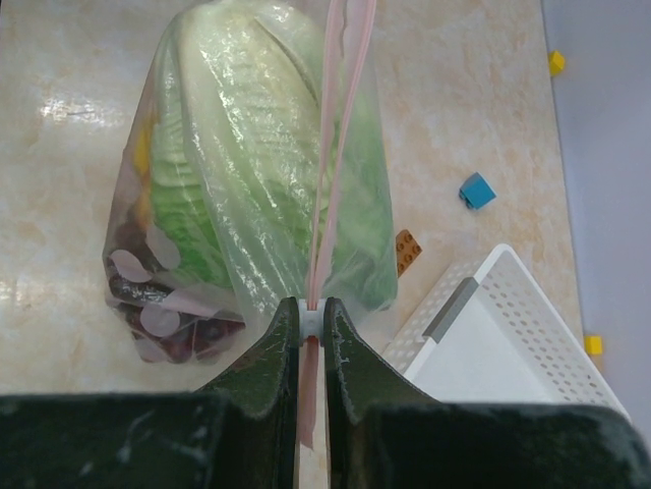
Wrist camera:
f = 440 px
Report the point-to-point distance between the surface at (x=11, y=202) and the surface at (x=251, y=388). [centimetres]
about 34.5 cm

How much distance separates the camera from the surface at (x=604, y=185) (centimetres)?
about 64.4 cm

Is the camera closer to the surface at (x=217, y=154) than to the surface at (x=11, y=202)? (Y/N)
Y

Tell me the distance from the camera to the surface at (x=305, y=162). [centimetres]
about 17.4 cm

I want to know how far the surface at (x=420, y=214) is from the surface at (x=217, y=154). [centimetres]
about 38.1 cm

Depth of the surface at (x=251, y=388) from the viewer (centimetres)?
about 7.6 cm

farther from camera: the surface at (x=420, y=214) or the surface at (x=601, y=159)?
the surface at (x=601, y=159)

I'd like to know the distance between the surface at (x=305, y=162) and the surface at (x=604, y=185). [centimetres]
about 63.4 cm

